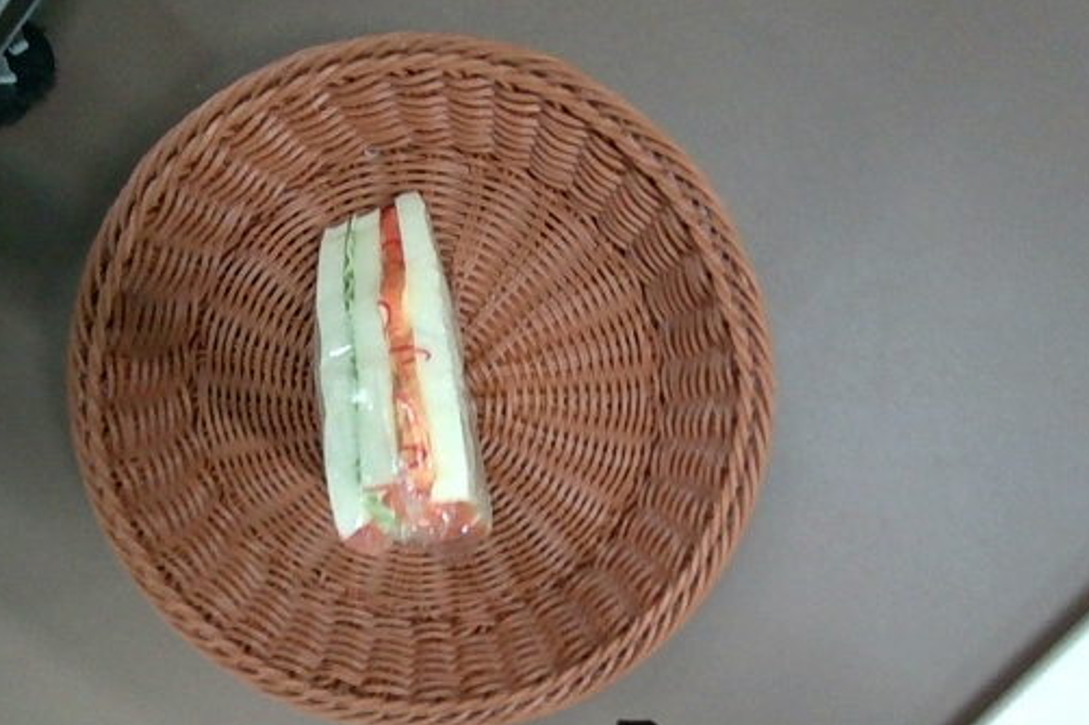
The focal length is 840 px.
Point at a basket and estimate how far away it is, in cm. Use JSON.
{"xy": [194, 213], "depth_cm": 35.3}
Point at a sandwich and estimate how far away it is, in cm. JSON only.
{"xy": [398, 380], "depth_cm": 30.2}
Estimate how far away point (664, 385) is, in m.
0.387
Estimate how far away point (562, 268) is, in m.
0.373
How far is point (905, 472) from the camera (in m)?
0.407
